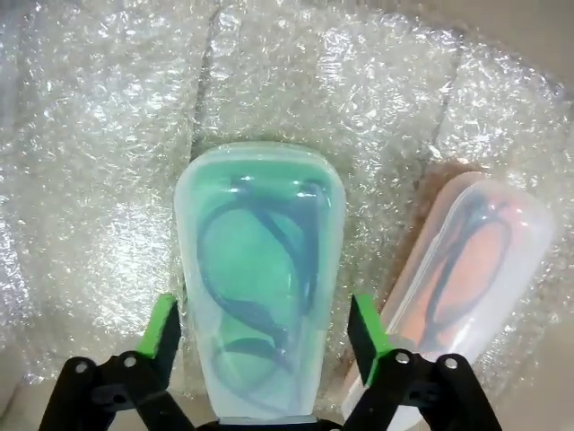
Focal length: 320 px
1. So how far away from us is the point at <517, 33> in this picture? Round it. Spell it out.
Ten centimetres
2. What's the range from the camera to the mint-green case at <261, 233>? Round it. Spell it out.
Eleven centimetres
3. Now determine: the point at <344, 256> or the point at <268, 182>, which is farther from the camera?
The point at <344, 256>
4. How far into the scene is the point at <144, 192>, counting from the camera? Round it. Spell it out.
Thirteen centimetres
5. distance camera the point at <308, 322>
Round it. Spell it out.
Thirteen centimetres
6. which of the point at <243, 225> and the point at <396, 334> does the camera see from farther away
The point at <396, 334>
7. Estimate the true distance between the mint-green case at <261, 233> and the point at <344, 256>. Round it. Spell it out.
Five centimetres
